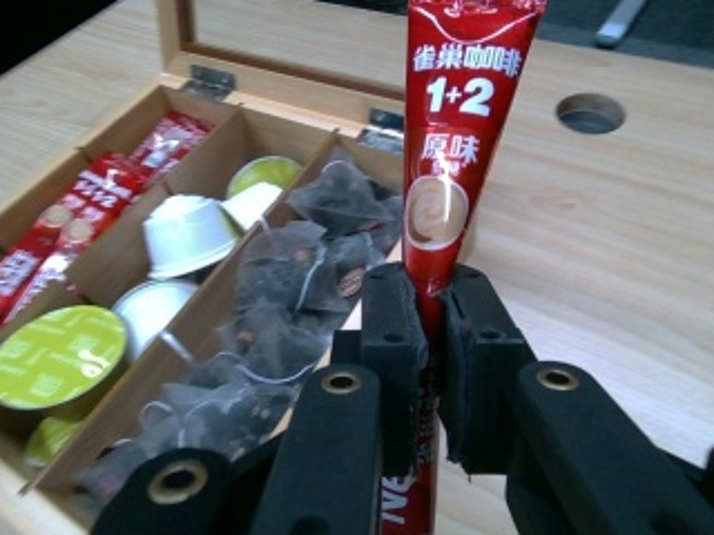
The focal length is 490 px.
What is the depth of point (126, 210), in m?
0.247
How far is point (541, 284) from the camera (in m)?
0.281
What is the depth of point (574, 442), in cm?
5.8
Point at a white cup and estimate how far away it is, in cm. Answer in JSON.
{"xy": [193, 237], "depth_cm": 24.2}
